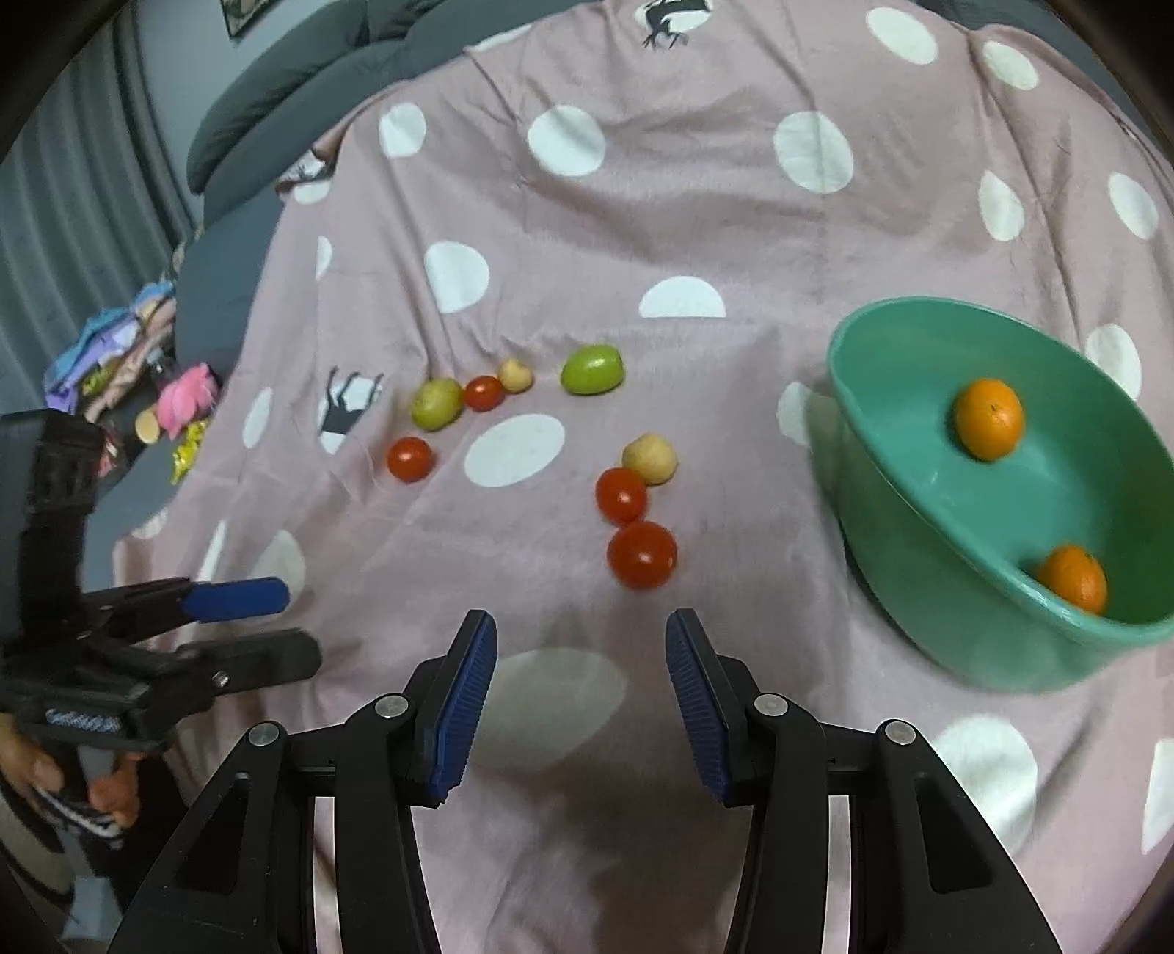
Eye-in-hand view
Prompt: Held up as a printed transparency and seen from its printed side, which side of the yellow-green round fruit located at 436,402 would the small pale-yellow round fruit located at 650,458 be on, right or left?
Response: Right

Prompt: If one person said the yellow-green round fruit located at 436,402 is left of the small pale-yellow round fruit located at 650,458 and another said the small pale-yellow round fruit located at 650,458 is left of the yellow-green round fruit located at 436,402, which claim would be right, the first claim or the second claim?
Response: The first claim

